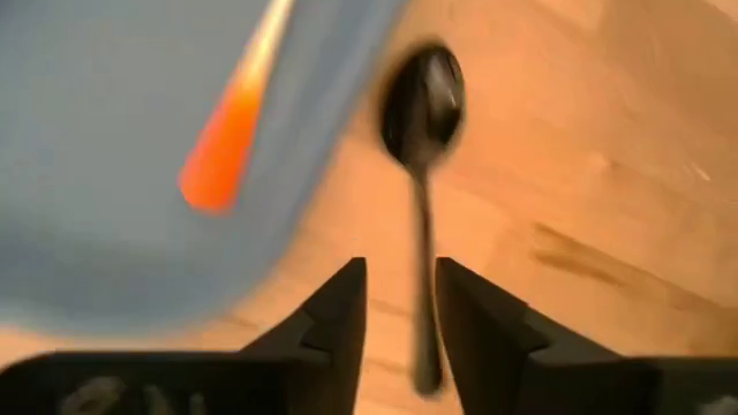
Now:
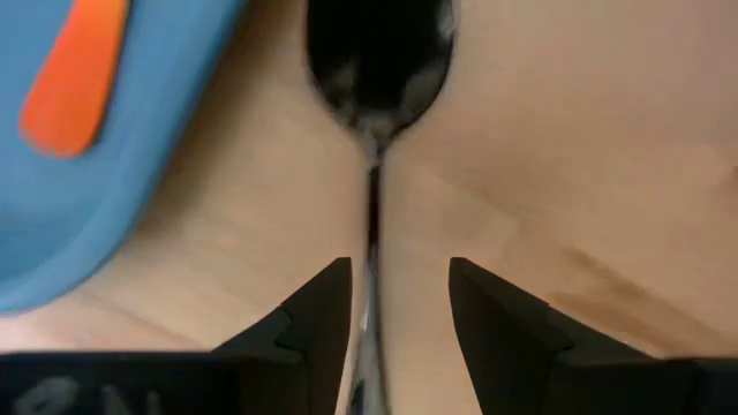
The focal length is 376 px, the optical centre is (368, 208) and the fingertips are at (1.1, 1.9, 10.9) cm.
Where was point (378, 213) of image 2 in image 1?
[429, 219]
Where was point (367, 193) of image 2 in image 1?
[418, 206]
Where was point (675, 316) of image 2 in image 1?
[599, 256]
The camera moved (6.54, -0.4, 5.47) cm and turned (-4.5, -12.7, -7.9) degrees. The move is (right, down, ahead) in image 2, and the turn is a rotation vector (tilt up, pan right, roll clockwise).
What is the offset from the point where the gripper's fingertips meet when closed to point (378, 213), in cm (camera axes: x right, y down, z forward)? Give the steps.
Match in image 1: (429, 219)
Lens distortion: small
With the camera's turn undone = (429, 219) rotated by (4.5, 12.7, 7.9) degrees = (519, 204)
Parallax in x = 519 - 378 = 141 px
Pixels from centre = 519 - 368 = 151 px
Depth = (focal length × move right - pixels from centre × move ahead) / parallax = (376 × 6.54 - 151 × 5.47) / 141 = (2459.04 - 825.97) / 141 = 1633.07 / 141 = 11.6 cm
Right of the camera = (x - centre x) × depth / focal length = (378 - 368) × 11.6 / 376 = 0.3 cm
Down from the camera = (y - centre y) × depth / focal length = (213 - 208) × 11.6 / 376 = 0.2 cm
Offset = (right, down, depth) - fingertips = (0.3, 0.2, 11.6) - (1.1, 1.9, 10.9) = (-0.8, -1.7, 0.7) cm
Between the fingers? maybe
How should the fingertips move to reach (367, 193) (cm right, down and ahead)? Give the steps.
Match in image 1: (418, 206)
Lens distortion: small
With the camera's turn undone = (418, 206) rotated by (4.5, 12.7, 7.9) degrees = (509, 189)
Parallax in x = 509 - 367 = 142 px
Pixels from centre = 509 - 368 = 141 px
Depth = (focal length × move right - pixels from centre × move ahead) / parallax = (376 × 6.54 - 141 × 5.47) / 142 = (2459.04 - 771.27) / 142 = 1687.77 / 142 = 11.9 cm
Right of the camera = (x - centre x) × depth / focal length = (367 - 368) × 11.9 / 376 = 0.0 cm
Down from the camera = (y - centre y) × depth / focal length = (193 - 208) × 11.9 / 376 = -0.5 cm
Offset = (right, down, depth) - fingertips = (0.0, -0.5, 11.9) - (1.1, 1.9, 10.9) = (-1.1, -2.4, 1.0) cm
Between the fingers? no
